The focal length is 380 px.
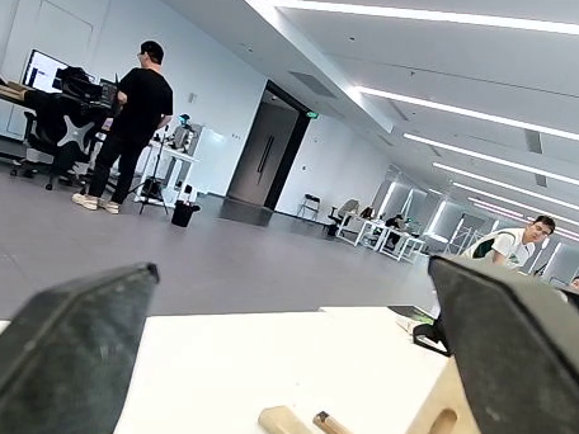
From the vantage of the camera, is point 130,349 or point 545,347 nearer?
point 545,347

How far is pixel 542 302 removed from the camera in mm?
66

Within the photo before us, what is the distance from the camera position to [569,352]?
0.187 ft

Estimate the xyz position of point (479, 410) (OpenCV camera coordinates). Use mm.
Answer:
(38, 39, 75)

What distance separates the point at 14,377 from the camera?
1.97 inches

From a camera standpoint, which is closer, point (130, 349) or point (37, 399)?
point (37, 399)

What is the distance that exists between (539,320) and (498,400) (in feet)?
0.059

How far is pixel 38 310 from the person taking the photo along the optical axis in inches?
2.40

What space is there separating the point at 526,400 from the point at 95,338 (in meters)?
0.076

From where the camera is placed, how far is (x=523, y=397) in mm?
62

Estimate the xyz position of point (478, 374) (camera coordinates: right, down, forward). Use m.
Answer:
(0.037, 0.032, 0.076)

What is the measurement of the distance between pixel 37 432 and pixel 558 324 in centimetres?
8.2

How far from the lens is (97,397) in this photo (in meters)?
0.067

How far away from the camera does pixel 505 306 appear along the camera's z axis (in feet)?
0.223

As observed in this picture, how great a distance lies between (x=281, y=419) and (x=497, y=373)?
358 mm

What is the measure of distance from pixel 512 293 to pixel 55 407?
0.257ft

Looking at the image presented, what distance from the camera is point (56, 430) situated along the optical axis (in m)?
0.056

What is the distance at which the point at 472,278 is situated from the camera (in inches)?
3.11

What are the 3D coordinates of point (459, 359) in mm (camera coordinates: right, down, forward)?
(37, 31, 83)

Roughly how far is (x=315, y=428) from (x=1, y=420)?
1.418 feet
